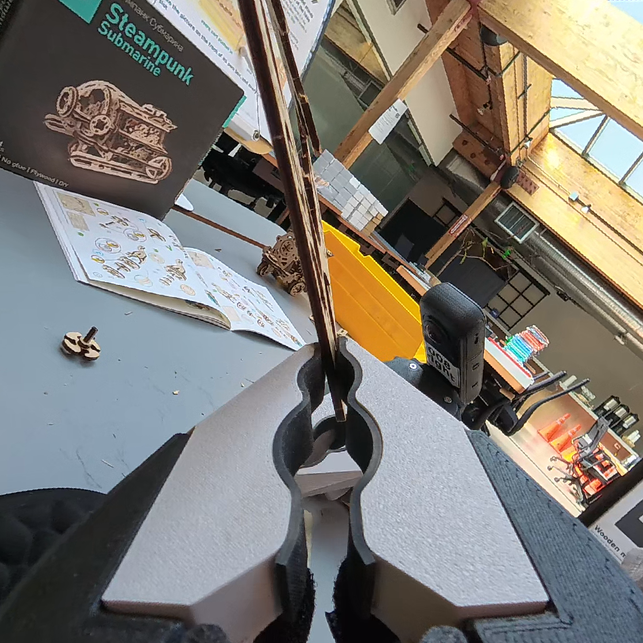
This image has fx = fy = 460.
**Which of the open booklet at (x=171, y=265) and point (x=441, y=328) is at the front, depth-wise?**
Point (x=441, y=328).

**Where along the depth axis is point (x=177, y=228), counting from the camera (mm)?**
Approx. 604 mm.

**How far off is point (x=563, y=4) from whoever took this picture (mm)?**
Approx. 4459 mm.

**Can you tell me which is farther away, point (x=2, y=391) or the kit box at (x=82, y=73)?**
The kit box at (x=82, y=73).

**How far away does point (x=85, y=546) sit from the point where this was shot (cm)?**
Approx. 7.0 cm.

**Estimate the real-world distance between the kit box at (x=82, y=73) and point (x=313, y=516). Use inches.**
Approx. 15.0 in.

